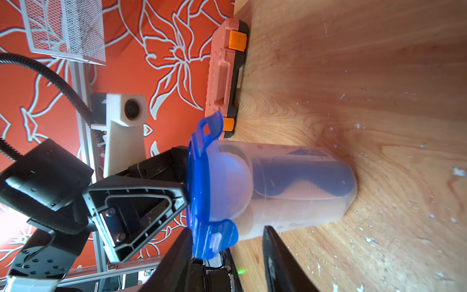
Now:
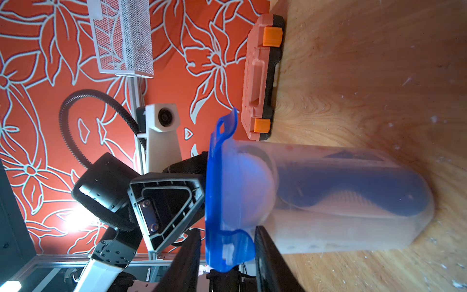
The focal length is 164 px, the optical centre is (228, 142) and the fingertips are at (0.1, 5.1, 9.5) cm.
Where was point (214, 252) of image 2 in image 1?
[201, 242]
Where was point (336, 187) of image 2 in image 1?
[297, 178]
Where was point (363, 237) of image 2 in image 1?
[314, 215]
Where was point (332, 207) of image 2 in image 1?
[294, 194]
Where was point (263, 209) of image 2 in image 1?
[243, 200]
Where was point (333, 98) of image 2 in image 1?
[289, 104]
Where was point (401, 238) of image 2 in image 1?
[337, 213]
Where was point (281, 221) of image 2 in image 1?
[257, 209]
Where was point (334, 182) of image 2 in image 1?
[295, 174]
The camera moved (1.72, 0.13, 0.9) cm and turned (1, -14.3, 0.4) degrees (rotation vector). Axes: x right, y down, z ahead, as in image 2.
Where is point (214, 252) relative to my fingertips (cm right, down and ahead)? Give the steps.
In image 1: (201, 242)
Lens distortion: small
Without the rotation = (201, 242) rotated by (-1, 14.3, -0.4) degrees = (243, 245)
Shift in x = 243 - 214 = 29 px
Pixels from centre = 243 - 228 = 15 px
Depth = (focal length * move right - pixels from centre * move ahead) / shift = (164 * 1.72 - 15 * 0.9) / 29 = (282.08 - 13.5) / 29 = 268.58 / 29 = 9.3 cm
Right of the camera ≈ -0.8 cm
Down from the camera ≈ 5.8 cm
Offset = (right, down, depth) - fingertips = (-0.8, 5.8, 9.3) - (0.1, 5.1, 9.5) = (-0.9, 0.7, -0.2) cm
Between the fingers? yes
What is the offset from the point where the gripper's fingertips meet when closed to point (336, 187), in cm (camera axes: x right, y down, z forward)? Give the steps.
In image 1: (297, 178)
Lens distortion: small
Without the rotation = (297, 178) rotated by (-1, 14.3, -0.4) degrees = (353, 186)
Shift in x = 353 - 336 = 17 px
Pixels from centre = 353 - 228 = 125 px
Depth = (focal length * move right - pixels from centre * move ahead) / shift = (164 * 1.72 - 125 * 0.9) / 17 = (282.08 - 112.5) / 17 = 169.58 / 17 = 10.0 cm
Right of the camera ≈ 6.7 cm
Down from the camera ≈ 2.5 cm
Offset = (right, down, depth) - fingertips = (6.7, 2.5, 10.0) - (0.1, 5.1, 9.5) = (6.6, -2.6, 0.5) cm
Between the fingers? no
